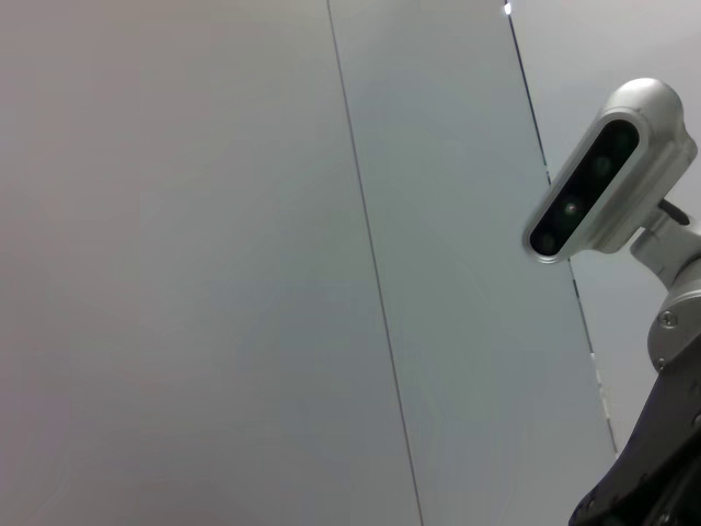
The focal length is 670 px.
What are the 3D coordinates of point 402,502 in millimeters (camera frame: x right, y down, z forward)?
(49, 195, 554)

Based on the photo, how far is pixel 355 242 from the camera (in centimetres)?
59.9

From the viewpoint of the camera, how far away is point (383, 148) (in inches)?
26.50

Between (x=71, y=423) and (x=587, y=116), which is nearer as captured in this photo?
(x=71, y=423)

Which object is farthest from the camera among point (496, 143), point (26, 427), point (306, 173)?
point (496, 143)

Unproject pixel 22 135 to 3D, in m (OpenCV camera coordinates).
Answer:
(-0.188, -0.077, 0.395)

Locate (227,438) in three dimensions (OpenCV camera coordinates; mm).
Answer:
(-77, 115, 446)

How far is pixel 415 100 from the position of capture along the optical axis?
0.743 m

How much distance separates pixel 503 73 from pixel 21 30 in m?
0.671

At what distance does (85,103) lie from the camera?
17.03 inches

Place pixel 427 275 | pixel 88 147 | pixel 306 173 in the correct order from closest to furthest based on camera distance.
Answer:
pixel 88 147, pixel 306 173, pixel 427 275

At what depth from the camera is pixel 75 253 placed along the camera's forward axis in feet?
1.316

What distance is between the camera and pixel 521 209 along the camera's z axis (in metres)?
0.862

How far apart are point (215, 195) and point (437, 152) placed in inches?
13.06

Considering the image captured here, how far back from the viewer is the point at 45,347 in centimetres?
37.5

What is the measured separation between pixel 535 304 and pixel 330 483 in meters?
0.420

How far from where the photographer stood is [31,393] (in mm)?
364

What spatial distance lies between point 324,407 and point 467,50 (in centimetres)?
54.7

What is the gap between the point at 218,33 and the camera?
0.541 metres

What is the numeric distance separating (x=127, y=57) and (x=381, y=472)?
370 mm

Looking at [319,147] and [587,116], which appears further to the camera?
[587,116]

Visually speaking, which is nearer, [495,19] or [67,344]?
[67,344]

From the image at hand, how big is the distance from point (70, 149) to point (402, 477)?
0.362m
